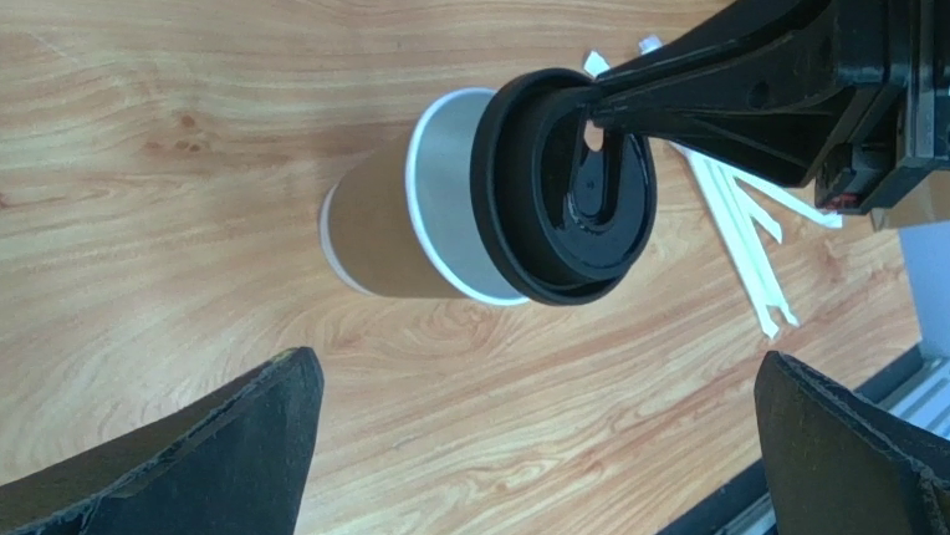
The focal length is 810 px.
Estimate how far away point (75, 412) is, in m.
0.295
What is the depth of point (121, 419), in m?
0.305
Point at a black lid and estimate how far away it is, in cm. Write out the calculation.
Pixel: (565, 198)
Endpoints: (563, 70), (563, 304)
Size in the image = 304 − 70 = 234 px
True size ≈ 8.5 cm
Depth = focal length × true size / size in the image = 810 × 8.5 / 234 = 29.4 cm
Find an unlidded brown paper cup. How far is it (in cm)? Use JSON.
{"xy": [399, 232], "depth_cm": 31.2}
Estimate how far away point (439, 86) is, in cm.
43.6
